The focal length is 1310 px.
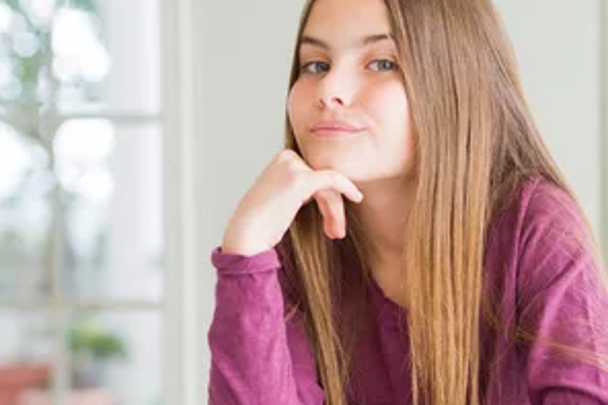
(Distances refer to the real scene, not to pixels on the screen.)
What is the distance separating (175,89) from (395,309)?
1241mm

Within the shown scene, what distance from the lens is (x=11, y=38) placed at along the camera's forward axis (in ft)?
16.2

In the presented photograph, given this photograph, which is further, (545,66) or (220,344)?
(545,66)

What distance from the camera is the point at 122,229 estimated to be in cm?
620

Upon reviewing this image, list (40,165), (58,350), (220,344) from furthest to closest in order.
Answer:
(40,165) > (58,350) > (220,344)

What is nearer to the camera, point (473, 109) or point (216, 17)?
point (473, 109)

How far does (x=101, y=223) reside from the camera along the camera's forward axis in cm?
612

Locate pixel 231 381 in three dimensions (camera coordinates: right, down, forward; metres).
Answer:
(-0.07, 0.18, 1.30)

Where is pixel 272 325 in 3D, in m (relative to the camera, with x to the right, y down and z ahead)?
(-0.03, 0.12, 1.31)

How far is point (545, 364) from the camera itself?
1.23 meters

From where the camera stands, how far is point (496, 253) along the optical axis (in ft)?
4.56

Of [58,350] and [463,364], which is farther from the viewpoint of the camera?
[58,350]

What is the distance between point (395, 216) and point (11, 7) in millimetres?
3779

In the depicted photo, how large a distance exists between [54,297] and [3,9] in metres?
2.38

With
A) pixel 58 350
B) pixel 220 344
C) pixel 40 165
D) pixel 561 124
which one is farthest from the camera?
pixel 40 165

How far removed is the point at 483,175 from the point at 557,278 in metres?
0.17

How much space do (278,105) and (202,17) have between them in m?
0.24

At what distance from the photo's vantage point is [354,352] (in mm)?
1515

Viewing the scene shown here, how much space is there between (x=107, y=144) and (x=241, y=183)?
12.7 ft

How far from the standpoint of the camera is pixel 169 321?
265 centimetres

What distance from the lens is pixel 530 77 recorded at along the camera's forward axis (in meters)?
2.38

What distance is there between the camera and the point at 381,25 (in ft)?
4.47

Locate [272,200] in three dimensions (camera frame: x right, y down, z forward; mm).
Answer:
(-31, -2, 1300)
